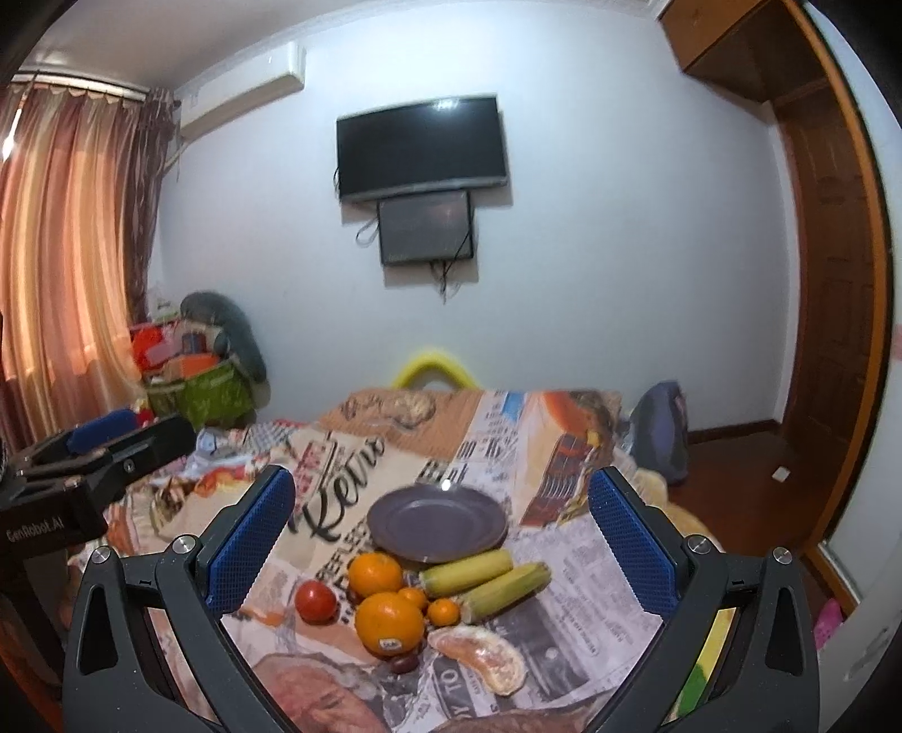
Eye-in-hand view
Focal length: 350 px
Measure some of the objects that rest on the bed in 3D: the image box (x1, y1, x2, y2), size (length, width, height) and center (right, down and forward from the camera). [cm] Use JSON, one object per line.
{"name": "orange fruit", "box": [355, 592, 425, 656], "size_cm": [5.7, 5.6, 6.1], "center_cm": [-5.6, 25.6, 26.1]}
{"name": "red tomato", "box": [294, 580, 338, 624], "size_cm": [4.1, 3.7, 4.3], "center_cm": [-14.2, 26.0, 29.1]}
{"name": "corn cob", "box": [461, 562, 551, 624], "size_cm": [11.1, 2.8, 3.1], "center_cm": [6.2, 24.6, 31.9]}

